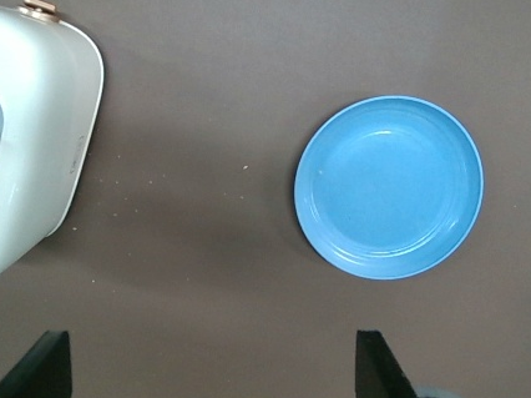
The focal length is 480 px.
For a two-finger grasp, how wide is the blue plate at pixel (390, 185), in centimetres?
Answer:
20.1 cm
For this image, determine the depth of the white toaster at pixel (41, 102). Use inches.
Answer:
14.1 in
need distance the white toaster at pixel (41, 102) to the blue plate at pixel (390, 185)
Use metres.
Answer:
0.359 m
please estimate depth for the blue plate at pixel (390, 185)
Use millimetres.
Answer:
526 mm
